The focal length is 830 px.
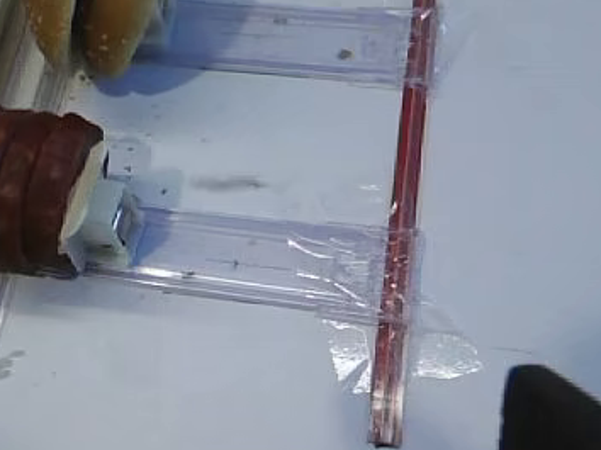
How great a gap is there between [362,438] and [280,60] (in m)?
0.170

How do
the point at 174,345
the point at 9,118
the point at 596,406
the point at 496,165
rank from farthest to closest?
the point at 496,165, the point at 174,345, the point at 9,118, the point at 596,406

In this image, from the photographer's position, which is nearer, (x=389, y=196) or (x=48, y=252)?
(x=48, y=252)

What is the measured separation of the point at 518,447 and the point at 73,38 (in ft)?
0.871

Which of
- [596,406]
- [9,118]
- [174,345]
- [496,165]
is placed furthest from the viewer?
[496,165]

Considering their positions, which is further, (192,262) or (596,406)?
(192,262)

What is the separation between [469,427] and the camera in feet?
1.042

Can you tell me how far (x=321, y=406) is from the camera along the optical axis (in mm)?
321

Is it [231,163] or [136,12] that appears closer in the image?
[136,12]

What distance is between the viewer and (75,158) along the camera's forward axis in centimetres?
30.0

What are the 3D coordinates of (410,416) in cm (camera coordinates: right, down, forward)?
(4.0, 7.1, 31.9)

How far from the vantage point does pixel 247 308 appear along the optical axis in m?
0.335

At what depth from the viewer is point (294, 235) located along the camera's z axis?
0.347 m

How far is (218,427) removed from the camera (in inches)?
12.53

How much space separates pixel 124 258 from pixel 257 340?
0.063 meters

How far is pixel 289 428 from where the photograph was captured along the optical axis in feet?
1.043

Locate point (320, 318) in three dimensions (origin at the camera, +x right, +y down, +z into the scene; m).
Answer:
(0.008, 0.037, 0.334)

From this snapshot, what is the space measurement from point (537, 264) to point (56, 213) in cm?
18.8

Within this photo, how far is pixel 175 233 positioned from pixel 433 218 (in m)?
0.107

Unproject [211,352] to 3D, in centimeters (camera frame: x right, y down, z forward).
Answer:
(-3.5, 5.1, 32.9)

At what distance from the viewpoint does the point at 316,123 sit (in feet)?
1.203

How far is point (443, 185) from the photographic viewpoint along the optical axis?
1.160ft
